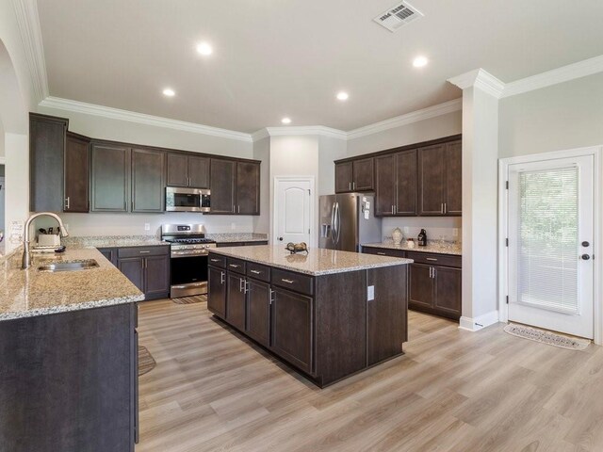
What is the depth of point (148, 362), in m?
2.905
